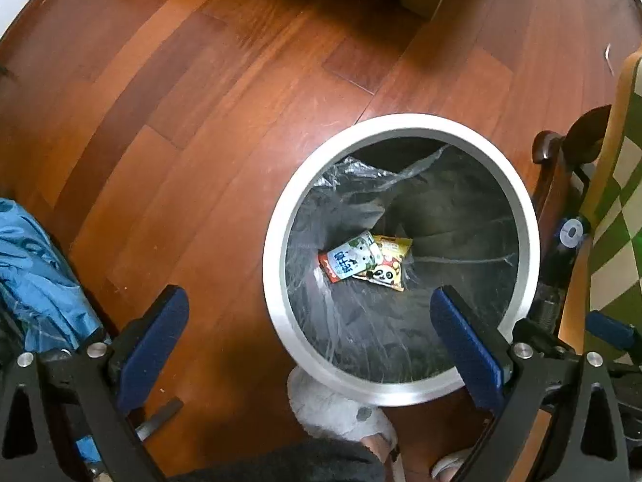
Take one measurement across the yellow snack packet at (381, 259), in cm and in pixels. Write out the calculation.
Real span ≈ 7.4 cm
Opposite edges: (378, 283), (386, 236)
Span in pixels = √((386 - 378)² + (283 - 236)²) = 48 px
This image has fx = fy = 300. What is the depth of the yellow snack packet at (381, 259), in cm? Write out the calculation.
Depth = focal length · real span / span in pixels = 300 · 7.4 / 48 = 46.2 cm
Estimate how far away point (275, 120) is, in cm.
52.0
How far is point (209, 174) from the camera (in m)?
0.51
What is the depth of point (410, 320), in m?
0.34
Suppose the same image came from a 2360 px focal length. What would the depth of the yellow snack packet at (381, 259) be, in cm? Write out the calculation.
Depth = focal length · real span / span in pixels = 2360 · 7.4 / 48 = 363.8 cm
